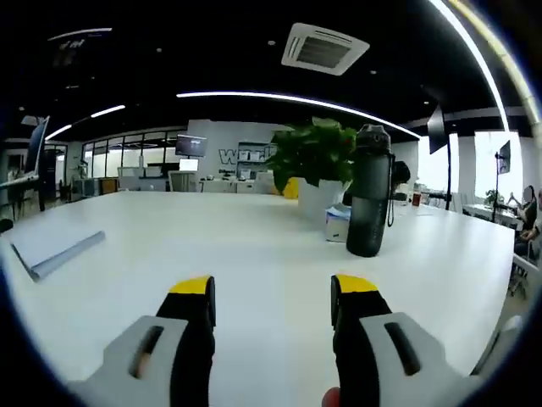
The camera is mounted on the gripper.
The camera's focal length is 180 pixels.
**Tell me how far into the scene the point at column 260, row 316 sits, measured from the camera. I need it in centimetres.**
14.6

**At what distance from the camera does the potted plant at column 312, row 157 appear (centimetres)?**
44.4

**Out of the point at column 252, row 324 and the dark bottle at column 371, row 191, which one is the farther away?**
dark bottle at column 371, row 191

**How far back from the lens is the desk at column 271, row 254 (centimetres)?**
29.3

**Kindly provide the distance between the dark bottle at column 371, row 191 and the desk at column 271, row 254. I need it in centimetres.**
20.2

**In terms of distance from the camera, by what margin does the point at column 193, row 127 exceed the point at column 201, row 230 (centimetres)?**
443.2

**Estimate depth: the point at column 144, row 162. I need it in centimetres.**
447.9

